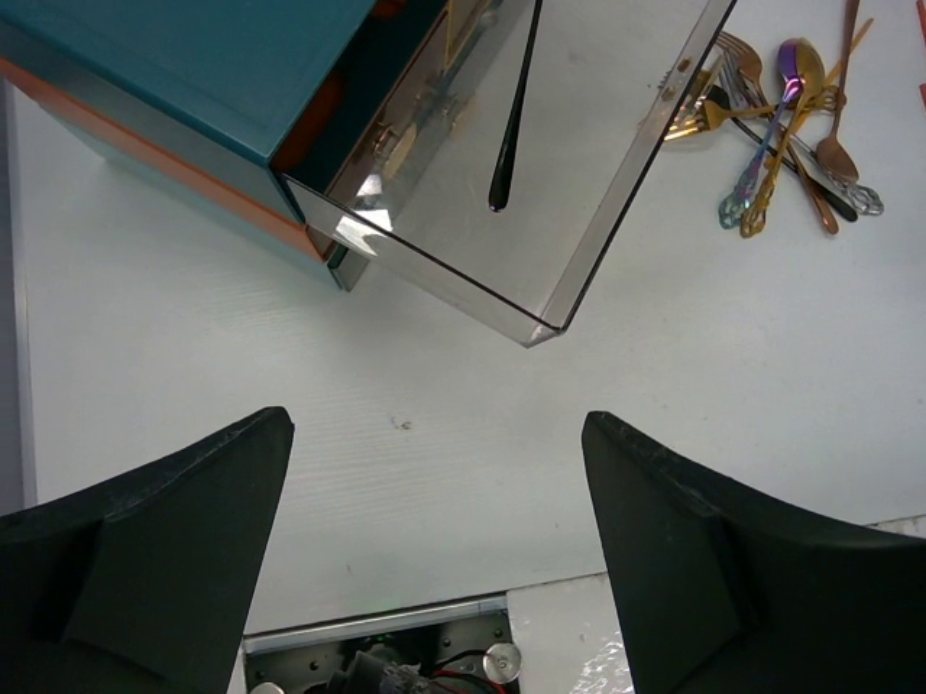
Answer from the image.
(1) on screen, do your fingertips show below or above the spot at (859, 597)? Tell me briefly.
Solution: The fingertips appear above the spot at (859, 597) in the picture.
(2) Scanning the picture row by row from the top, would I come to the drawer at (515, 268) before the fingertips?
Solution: Yes.
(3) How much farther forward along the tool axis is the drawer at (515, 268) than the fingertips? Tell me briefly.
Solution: Estimated 10.8 inches.
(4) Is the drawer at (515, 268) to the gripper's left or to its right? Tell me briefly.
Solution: Confirmed: right.
